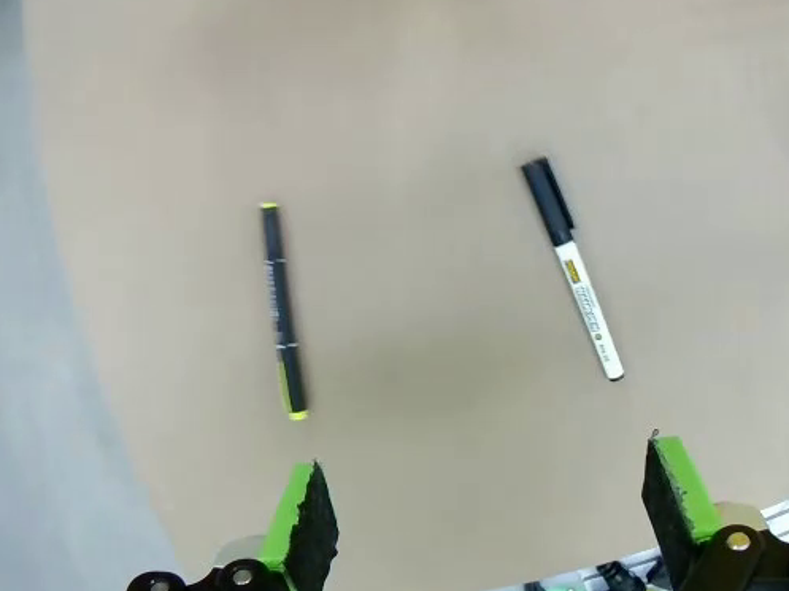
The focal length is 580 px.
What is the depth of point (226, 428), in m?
0.356
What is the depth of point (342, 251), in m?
0.334
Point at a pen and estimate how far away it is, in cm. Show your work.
Position in the image: (281, 310)
Endpoints: (269, 203), (297, 419)
Apparent span = sqrt((297 - 269)^2 + (419 - 203)^2) = 218 px
True span: about 13.3 cm
Depth = focal length * true span / apparent span = 580 * 13.3 / 218 = 35.4 cm
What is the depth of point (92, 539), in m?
1.405
